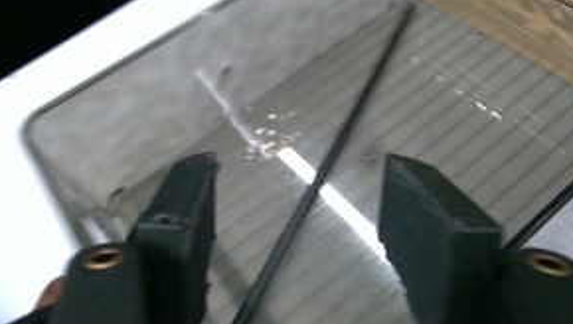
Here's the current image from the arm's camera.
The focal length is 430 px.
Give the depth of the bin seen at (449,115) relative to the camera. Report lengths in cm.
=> It's about 24.1cm away.
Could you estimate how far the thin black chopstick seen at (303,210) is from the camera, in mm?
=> 221mm, roughly.
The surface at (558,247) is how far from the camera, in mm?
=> About 201mm from the camera.
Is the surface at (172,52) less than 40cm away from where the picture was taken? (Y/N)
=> Y
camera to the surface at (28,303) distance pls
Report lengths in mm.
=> It's about 212mm away.
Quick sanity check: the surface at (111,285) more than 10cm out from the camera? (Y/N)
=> N
